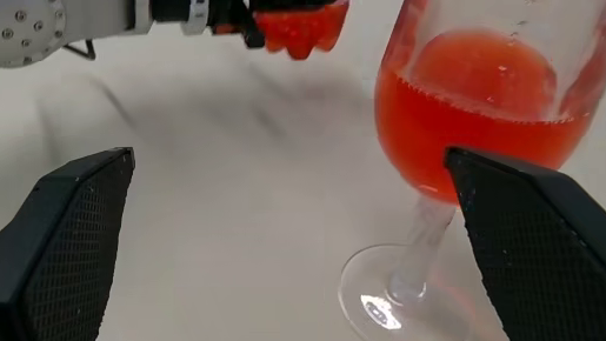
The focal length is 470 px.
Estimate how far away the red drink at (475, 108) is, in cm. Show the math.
Physical size ≈ 6.1 cm
Opposite edges: (380, 140), (554, 83)
Apparent size = sqrt((554 - 380)^2 + (140 - 83)^2) = 183 px
Distance = focal length * physical size / apparent size = 470 * 6.1 / 183 = 15.7 cm
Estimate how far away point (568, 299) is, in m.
0.065
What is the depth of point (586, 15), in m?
0.132
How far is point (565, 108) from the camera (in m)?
0.146
